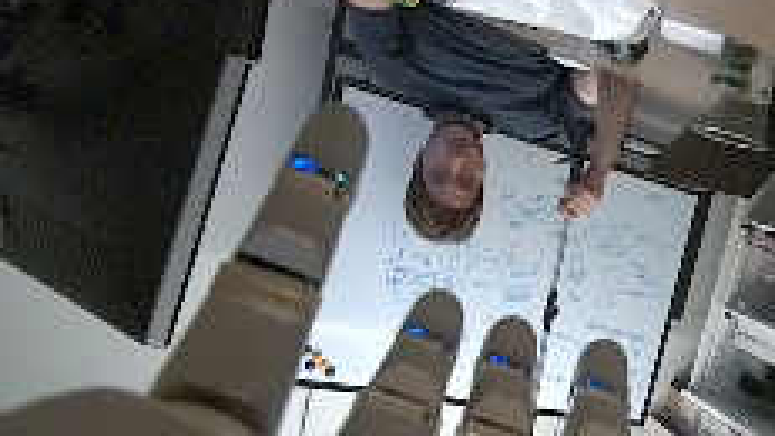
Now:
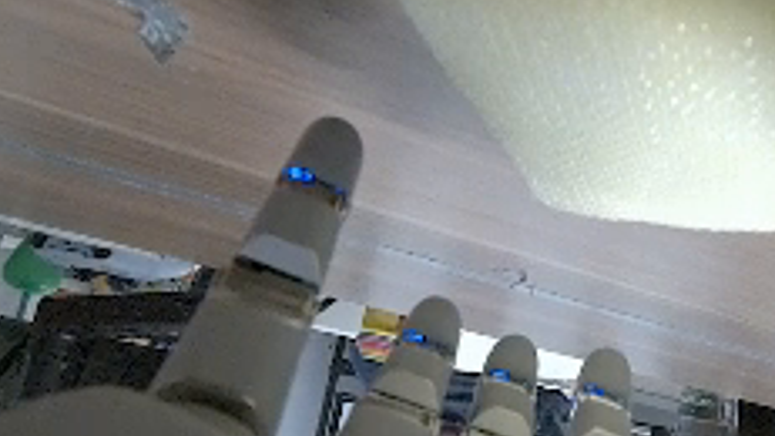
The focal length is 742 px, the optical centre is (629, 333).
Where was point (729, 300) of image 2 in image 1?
out of view
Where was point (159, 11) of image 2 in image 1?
out of view
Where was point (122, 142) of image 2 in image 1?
out of view
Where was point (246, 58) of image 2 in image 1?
out of view
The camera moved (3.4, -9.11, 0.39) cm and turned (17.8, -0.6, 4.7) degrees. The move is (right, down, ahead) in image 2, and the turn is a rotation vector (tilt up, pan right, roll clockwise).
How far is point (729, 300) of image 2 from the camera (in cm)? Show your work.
Same point in image 1: out of view, so can't triangulate
Estimated depth ≈ 35.6 cm
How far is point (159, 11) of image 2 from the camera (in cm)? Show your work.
Same point in image 1: out of view, so can't triangulate
Estimated depth ≈ 17.7 cm
